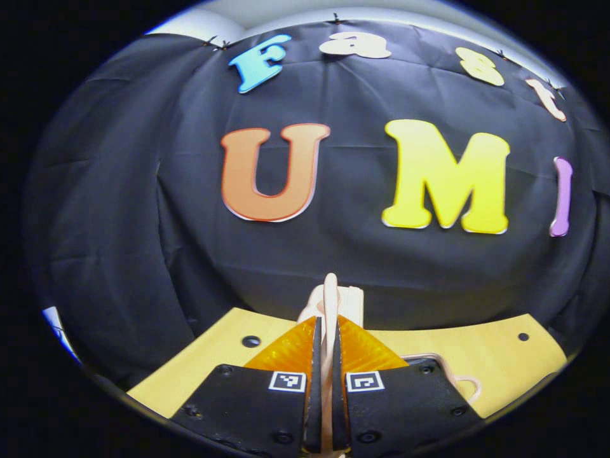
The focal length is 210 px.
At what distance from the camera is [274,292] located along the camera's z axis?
521 millimetres

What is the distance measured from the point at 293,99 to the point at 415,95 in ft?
0.955

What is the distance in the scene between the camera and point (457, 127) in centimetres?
30.0

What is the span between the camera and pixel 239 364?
33.2 cm

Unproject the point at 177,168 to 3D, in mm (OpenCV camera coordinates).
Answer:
(-412, -215, 521)

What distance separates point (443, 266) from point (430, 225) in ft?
0.395

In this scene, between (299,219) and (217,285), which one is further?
(217,285)

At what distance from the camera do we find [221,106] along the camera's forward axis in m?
0.449

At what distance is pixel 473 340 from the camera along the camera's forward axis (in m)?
0.335

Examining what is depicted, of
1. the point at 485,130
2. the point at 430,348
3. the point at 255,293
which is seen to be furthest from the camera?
the point at 255,293

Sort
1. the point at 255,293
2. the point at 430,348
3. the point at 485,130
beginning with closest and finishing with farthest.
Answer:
the point at 485,130
the point at 430,348
the point at 255,293

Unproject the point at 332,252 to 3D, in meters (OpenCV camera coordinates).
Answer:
(0.062, 0.060, 0.449)

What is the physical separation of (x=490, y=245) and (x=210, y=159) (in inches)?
30.63

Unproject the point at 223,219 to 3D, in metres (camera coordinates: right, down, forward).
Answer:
(-0.222, -0.030, 0.513)

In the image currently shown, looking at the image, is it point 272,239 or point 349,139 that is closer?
point 349,139

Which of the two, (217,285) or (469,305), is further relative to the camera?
(217,285)

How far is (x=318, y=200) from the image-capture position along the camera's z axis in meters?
0.432

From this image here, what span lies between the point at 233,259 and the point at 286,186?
0.273 meters

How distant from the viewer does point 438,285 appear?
393mm

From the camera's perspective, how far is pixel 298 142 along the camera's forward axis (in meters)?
0.416

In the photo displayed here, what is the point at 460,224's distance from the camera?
35.0 centimetres

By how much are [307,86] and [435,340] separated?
826 mm

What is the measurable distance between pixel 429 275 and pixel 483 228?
0.189 m
